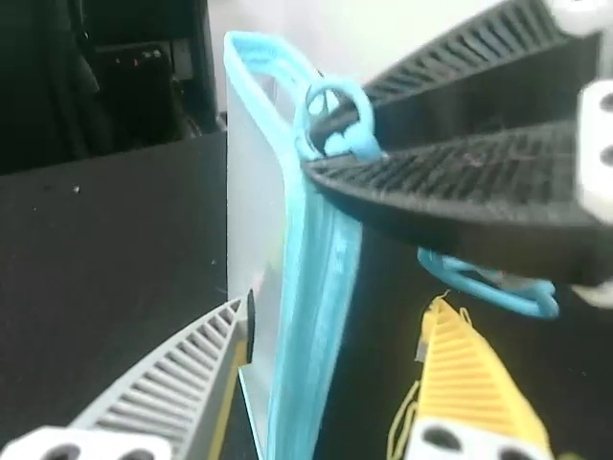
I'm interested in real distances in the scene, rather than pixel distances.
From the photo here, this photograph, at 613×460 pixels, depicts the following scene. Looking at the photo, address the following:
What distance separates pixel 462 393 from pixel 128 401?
66 mm

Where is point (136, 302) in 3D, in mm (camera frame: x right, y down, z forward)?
(-136, 66, 374)

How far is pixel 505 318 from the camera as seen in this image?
1.194 ft

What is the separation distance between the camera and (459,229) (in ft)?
0.337

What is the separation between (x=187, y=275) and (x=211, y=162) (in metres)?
0.190

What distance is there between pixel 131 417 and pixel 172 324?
0.288m

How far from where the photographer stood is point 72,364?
329 mm

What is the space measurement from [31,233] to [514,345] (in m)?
0.457

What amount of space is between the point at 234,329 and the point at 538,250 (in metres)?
0.073

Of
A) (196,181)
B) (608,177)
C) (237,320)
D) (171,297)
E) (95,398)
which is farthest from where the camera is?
(196,181)

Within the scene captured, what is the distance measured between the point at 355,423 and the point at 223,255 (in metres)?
0.194

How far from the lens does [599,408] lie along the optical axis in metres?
0.305

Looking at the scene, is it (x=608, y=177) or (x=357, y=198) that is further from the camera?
(x=357, y=198)

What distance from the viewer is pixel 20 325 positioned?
1.168 ft

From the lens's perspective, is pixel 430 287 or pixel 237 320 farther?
pixel 430 287

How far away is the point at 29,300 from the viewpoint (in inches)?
14.79

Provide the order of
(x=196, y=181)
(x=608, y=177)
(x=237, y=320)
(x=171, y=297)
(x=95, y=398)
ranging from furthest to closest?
(x=196, y=181) → (x=171, y=297) → (x=95, y=398) → (x=237, y=320) → (x=608, y=177)

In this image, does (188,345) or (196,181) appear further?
(196,181)

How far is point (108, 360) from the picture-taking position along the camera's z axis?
1.088ft

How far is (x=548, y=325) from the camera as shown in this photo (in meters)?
0.360

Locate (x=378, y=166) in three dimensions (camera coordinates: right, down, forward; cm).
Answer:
(2.5, -1.8, 13.0)

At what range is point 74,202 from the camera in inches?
18.84

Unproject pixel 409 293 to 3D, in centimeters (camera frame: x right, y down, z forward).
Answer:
(10.1, 6.1, 38.4)
